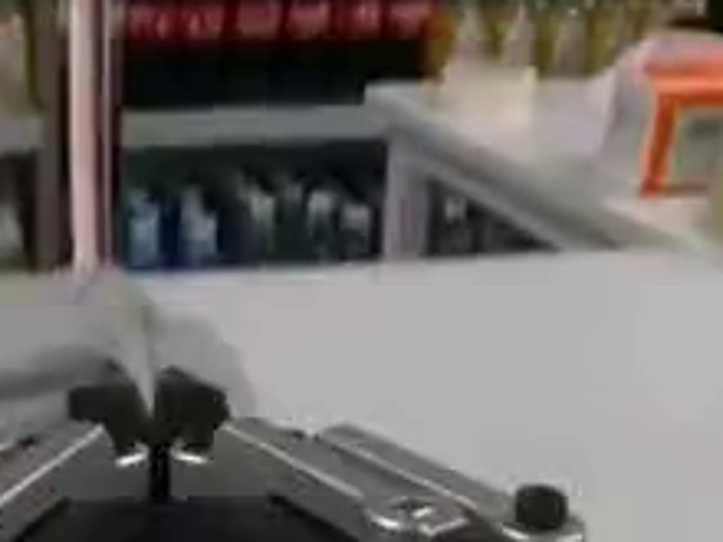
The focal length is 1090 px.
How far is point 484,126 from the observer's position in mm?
1141

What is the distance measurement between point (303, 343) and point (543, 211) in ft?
1.54

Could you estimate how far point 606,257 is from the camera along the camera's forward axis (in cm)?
76.4

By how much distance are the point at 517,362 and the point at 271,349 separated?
12.5 cm

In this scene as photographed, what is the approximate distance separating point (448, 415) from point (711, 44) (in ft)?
1.97

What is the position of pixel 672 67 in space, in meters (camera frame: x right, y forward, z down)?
(0.248, 0.956, -0.169)

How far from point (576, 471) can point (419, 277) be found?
0.23m

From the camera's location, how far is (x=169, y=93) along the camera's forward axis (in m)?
1.41

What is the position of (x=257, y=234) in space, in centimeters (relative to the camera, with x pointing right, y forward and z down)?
(-14.1, 146.1, -4.8)

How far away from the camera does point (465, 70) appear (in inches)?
48.90

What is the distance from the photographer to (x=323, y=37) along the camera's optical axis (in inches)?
56.91

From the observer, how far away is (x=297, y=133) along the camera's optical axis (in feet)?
4.72

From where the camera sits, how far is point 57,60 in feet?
4.02

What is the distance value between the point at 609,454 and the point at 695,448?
0.136ft

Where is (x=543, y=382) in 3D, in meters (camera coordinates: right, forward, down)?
(0.085, 0.571, 0.053)

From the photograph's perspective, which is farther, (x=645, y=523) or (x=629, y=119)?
(x=629, y=119)

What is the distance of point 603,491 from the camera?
0.48m

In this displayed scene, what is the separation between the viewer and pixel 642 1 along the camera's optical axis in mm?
1614

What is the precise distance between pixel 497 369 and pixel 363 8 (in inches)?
37.60
